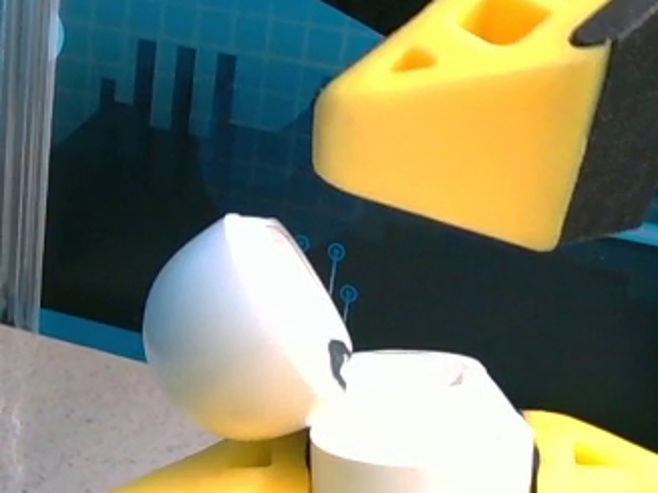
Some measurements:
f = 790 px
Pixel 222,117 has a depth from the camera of 30 inches.
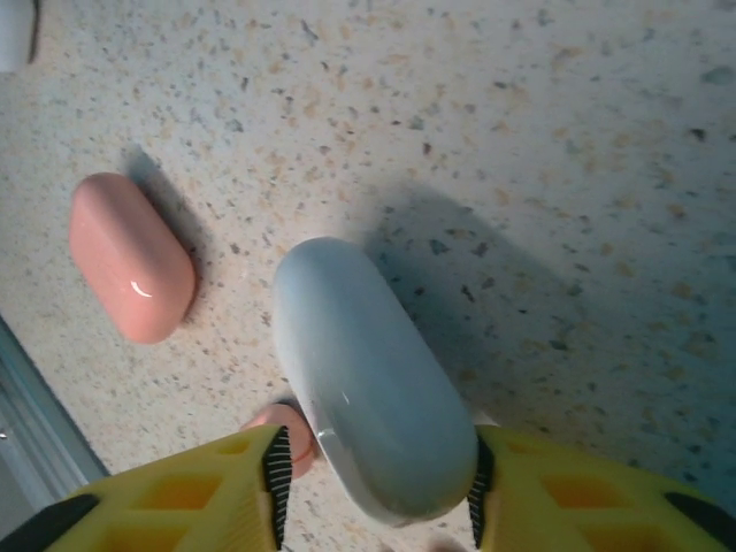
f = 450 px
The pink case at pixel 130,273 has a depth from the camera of 6 inches.
